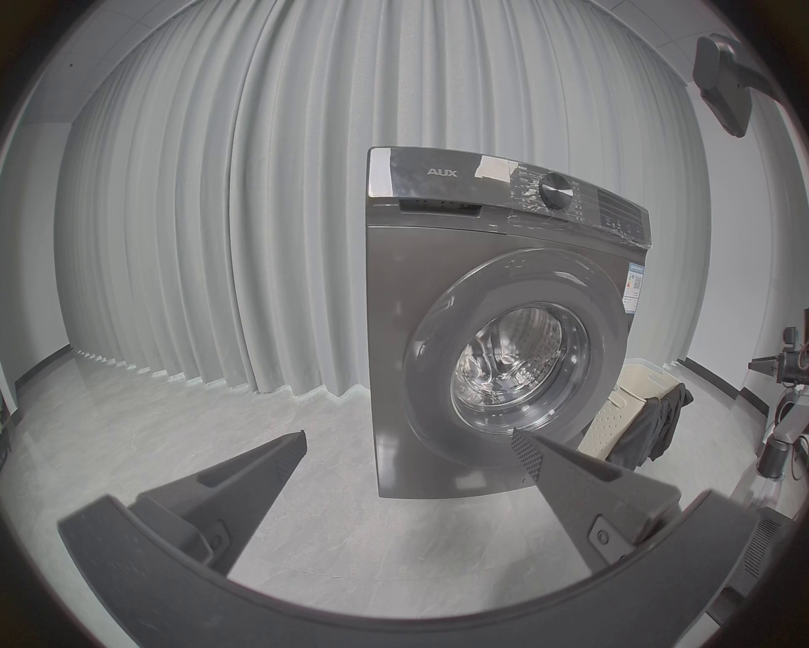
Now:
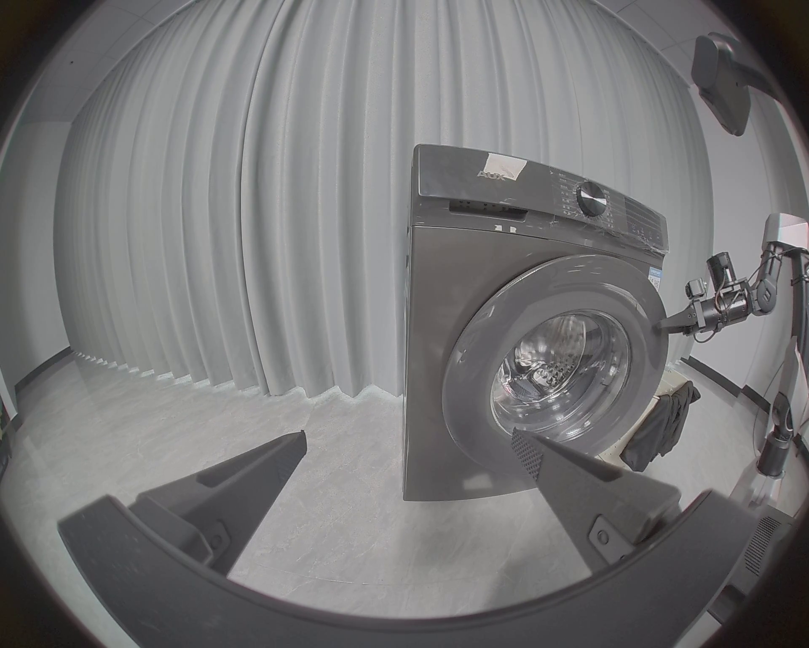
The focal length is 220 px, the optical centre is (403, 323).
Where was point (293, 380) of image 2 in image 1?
[281, 378]
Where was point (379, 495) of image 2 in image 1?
[356, 491]
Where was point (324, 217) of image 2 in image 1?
[309, 219]
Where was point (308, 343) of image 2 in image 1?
[294, 341]
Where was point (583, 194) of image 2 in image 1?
[545, 186]
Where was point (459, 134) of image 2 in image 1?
[441, 134]
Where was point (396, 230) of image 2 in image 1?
hidden
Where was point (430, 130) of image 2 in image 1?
[412, 131]
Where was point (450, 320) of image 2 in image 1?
[406, 318]
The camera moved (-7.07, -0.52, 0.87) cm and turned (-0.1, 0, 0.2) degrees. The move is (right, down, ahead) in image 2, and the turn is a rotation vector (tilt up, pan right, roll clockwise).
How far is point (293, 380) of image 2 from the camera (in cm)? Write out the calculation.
In image 1: (281, 378)
Lens distortion: too large to triangulate
Depth by eye ≈ 102.5 cm
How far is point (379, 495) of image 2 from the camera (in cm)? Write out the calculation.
In image 1: (356, 491)
Lens distortion: too large to triangulate
Depth by eye ≈ 57.0 cm
